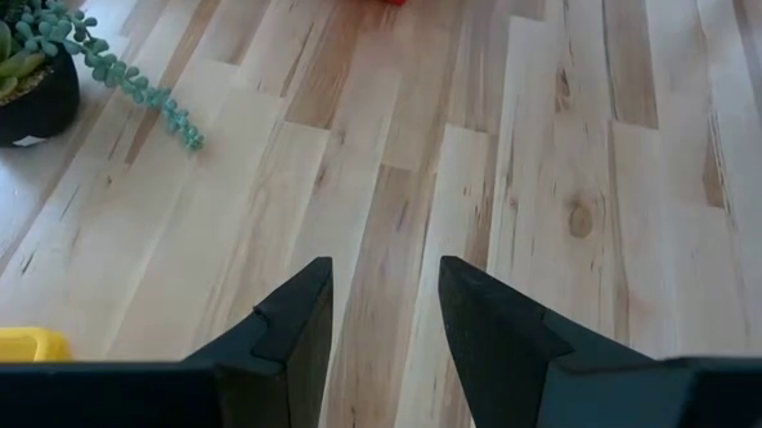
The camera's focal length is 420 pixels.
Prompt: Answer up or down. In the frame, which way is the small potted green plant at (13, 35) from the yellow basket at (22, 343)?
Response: up

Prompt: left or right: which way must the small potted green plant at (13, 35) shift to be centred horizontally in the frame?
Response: right

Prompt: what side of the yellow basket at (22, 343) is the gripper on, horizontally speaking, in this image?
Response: right

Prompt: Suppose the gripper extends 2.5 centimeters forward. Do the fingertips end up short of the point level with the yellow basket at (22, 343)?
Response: Yes.

